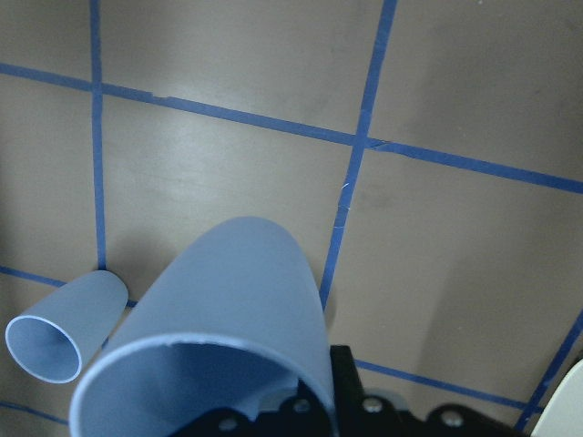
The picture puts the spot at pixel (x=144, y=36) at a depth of 36.2 cm.
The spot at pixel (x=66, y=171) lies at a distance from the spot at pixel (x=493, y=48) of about 40.5 cm.
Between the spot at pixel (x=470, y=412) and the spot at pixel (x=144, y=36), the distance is 36.9 cm.
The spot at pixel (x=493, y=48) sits 31.7 cm from the camera.
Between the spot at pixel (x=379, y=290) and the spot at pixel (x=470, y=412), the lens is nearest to the spot at pixel (x=470, y=412).
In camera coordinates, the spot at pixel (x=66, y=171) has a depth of 43.1 cm.
